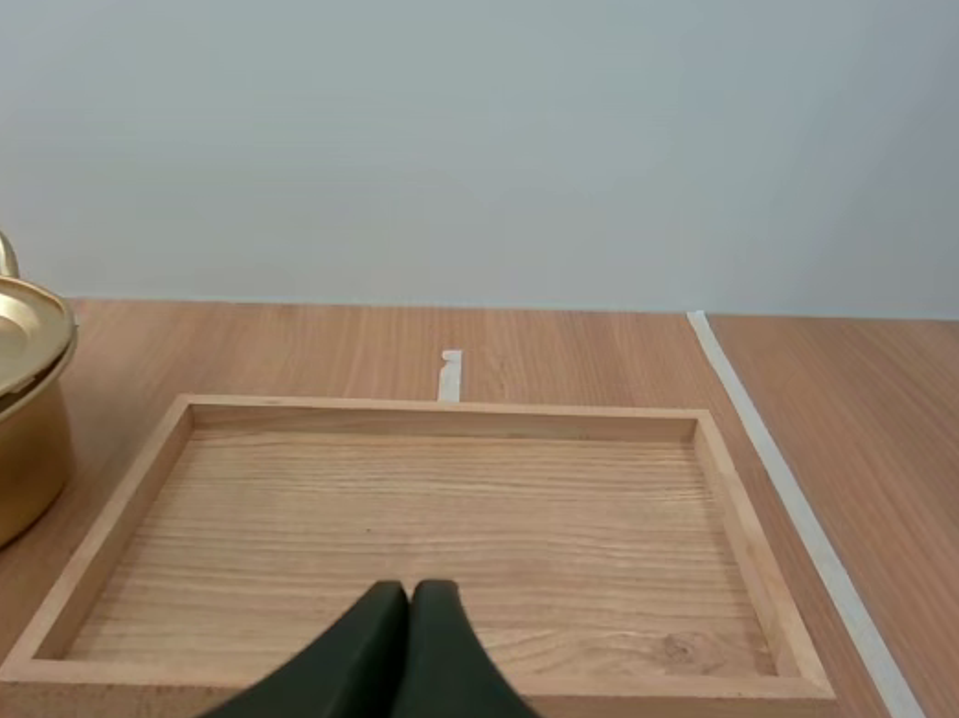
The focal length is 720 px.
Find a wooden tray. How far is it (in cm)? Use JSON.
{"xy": [596, 533], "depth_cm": 29.7}
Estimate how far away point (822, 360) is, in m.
0.436
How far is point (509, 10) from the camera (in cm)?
37.7
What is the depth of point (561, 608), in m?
0.264
